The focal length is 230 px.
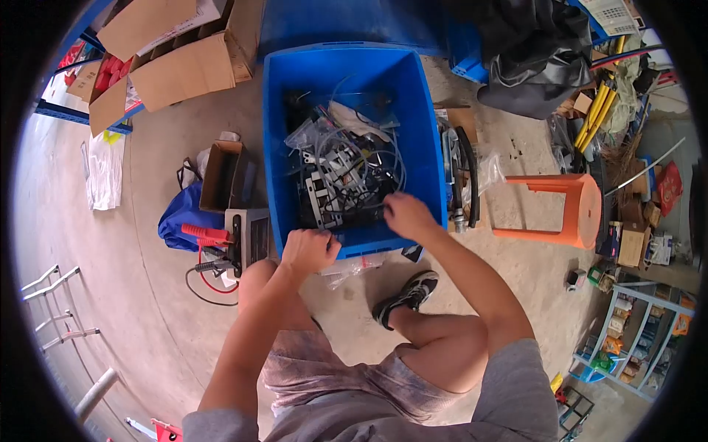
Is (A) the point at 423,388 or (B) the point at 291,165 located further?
(B) the point at 291,165

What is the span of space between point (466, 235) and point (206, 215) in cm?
103.4

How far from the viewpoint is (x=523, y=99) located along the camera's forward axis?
57.8 cm

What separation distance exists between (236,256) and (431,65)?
1092 mm

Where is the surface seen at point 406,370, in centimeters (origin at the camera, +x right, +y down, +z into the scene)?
(10.9, 37.3, 44.8)

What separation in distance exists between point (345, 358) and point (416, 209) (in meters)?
0.766

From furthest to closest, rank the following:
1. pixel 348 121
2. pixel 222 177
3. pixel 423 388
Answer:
pixel 348 121, pixel 222 177, pixel 423 388

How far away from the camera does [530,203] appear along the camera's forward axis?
1.036 metres

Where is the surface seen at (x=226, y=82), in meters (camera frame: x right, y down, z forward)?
(-0.326, -0.323, 0.408)

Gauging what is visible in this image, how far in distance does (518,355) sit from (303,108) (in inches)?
34.99

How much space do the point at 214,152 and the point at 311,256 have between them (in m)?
0.448

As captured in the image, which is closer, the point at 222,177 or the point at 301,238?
the point at 301,238

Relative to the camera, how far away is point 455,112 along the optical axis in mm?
848

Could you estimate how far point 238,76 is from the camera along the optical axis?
49.2cm

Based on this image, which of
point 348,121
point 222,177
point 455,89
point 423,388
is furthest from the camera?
point 455,89

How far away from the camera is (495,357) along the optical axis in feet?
0.826

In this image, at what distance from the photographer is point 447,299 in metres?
0.943

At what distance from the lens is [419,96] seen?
0.544 metres

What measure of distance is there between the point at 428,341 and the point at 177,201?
2.999 feet

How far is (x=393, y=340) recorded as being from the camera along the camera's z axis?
0.895 m

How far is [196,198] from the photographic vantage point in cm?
64.9

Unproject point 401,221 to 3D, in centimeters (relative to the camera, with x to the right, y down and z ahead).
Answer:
(8.8, 1.2, 49.1)

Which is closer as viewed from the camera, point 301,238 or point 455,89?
point 301,238
